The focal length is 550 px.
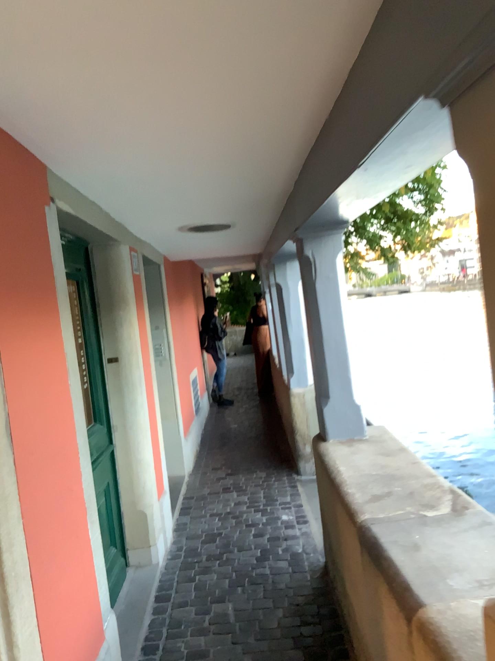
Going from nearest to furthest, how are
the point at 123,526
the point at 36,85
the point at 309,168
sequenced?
1. the point at 36,85
2. the point at 309,168
3. the point at 123,526

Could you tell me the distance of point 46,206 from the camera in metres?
1.79

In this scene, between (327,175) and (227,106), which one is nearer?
(227,106)

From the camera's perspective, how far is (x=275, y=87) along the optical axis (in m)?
1.54

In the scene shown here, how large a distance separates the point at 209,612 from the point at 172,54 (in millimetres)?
2509

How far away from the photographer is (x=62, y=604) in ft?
5.51

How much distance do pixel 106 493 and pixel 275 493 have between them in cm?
188

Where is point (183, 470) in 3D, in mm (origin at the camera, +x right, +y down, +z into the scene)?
(-560, 1297, 4871)

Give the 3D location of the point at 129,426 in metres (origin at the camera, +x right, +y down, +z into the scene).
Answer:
(-0.69, 0.61, 3.25)

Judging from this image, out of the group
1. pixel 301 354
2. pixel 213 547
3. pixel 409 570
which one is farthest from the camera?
pixel 301 354

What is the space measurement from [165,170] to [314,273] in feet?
3.38

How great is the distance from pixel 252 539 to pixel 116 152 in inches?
102

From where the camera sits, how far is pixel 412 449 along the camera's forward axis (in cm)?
256

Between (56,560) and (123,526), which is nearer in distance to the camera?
(56,560)

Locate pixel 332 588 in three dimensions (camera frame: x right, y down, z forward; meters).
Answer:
(0.42, 1.29, 2.67)

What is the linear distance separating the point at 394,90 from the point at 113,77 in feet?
2.24

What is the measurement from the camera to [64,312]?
6.57 feet

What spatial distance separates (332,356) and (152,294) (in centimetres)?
188

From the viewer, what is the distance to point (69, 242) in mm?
2318

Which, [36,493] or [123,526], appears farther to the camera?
[123,526]

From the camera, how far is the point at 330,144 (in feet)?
5.86

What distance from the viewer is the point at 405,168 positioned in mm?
1615

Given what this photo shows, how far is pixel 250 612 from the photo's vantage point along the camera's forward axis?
2684 millimetres
